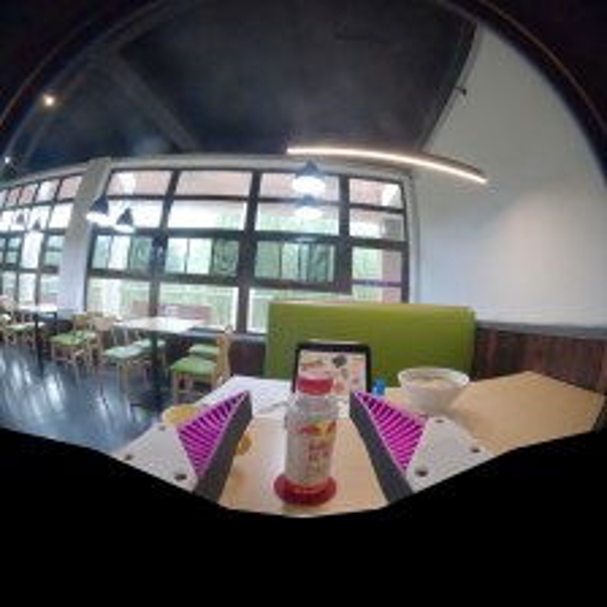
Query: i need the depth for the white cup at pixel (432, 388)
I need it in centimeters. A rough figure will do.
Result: Depth: 48 centimeters.
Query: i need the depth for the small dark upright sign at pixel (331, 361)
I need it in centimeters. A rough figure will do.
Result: Depth: 76 centimeters.
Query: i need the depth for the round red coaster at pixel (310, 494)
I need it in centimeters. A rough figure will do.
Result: Depth: 25 centimeters.
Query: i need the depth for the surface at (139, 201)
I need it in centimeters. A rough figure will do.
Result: Depth: 293 centimeters.
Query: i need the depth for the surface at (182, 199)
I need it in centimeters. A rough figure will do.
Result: Depth: 308 centimeters.
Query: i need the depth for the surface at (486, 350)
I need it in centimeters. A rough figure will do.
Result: Depth: 118 centimeters.
